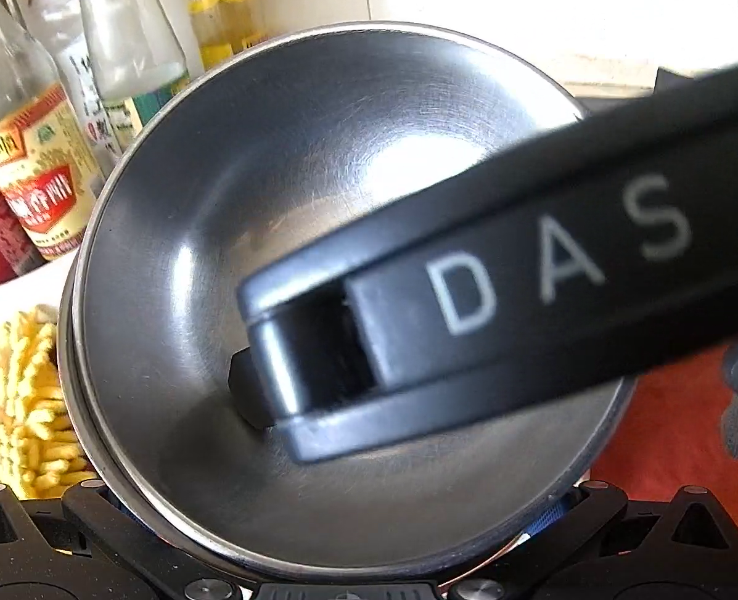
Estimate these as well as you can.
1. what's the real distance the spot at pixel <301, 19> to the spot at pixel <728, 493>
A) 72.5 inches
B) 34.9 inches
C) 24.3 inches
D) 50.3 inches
C)
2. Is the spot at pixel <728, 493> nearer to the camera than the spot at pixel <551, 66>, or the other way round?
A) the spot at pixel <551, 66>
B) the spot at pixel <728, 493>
B)
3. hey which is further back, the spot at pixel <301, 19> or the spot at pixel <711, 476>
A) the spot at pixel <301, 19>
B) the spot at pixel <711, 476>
A)
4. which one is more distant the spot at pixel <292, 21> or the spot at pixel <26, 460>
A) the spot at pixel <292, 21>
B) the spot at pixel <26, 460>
A)
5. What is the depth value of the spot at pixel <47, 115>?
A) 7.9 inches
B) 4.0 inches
A)
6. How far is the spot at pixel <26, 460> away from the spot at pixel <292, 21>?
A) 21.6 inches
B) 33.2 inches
A)
